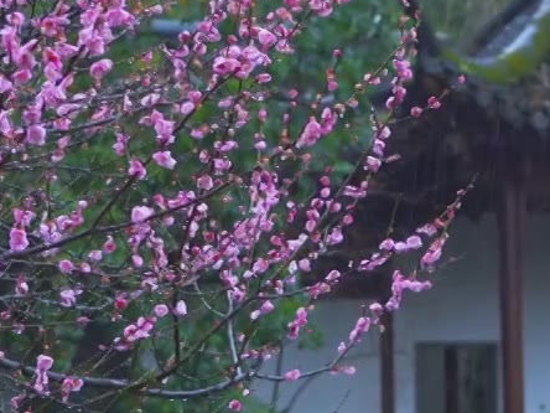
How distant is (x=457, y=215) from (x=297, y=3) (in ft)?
22.0

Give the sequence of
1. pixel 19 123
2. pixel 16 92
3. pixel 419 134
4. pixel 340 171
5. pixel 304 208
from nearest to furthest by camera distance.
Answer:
pixel 16 92
pixel 19 123
pixel 304 208
pixel 340 171
pixel 419 134

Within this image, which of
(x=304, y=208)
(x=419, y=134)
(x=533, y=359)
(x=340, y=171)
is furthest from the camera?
(x=533, y=359)

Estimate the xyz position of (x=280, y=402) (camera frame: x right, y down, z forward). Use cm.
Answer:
(4, 128, 1079)

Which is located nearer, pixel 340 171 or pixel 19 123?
pixel 19 123

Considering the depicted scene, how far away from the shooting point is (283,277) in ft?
17.1

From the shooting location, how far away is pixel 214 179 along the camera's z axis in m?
5.01

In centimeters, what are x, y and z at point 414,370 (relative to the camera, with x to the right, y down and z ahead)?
(105, 123, 1239)

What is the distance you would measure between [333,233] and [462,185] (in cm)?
547

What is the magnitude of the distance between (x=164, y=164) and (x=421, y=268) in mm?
1685

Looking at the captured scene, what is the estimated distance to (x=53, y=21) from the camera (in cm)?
360

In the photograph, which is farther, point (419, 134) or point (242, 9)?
point (419, 134)

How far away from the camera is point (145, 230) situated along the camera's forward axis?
425 cm

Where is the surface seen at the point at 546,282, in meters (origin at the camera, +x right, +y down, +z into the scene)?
(2.06, 0.57, 12.39)

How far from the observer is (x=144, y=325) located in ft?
15.1

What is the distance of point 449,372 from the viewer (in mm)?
12656

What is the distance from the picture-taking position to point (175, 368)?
4076mm

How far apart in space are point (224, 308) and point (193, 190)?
2.68 meters

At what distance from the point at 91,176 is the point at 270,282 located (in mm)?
1064

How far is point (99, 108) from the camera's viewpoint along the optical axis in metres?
4.75

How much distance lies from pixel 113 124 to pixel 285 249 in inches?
26.5

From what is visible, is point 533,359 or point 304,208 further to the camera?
point 533,359

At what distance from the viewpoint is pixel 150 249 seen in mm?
5196
